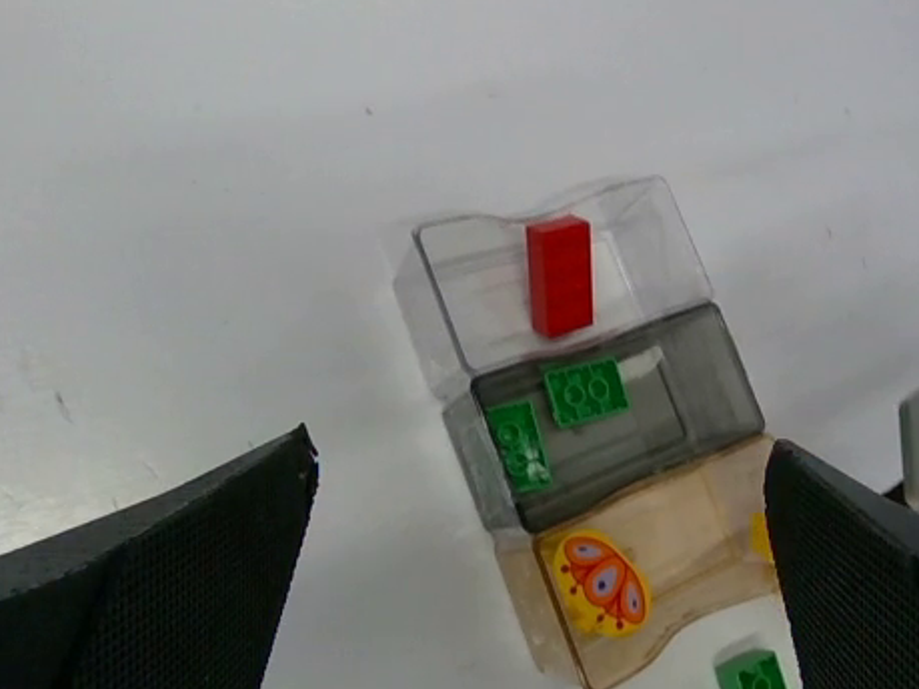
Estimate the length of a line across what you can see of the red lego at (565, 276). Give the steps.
Real size ≈ 3.7 cm
Edge pixels: (526, 278), (590, 276)
Size in pixels = sqrt((590 - 526)^2 + (278 - 276)^2) = 64 px
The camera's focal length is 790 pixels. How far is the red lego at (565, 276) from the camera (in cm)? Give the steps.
Distance from the camera = focal length * real size / size in pixels = 790 * 3.7 / 64 = 45.7 cm
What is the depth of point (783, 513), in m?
0.14
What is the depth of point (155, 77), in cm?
41.4
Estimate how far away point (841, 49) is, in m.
0.66
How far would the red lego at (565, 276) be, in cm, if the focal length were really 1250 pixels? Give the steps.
Distance from the camera = focal length * real size / size in pixels = 1250 * 3.7 / 64 = 72.3 cm
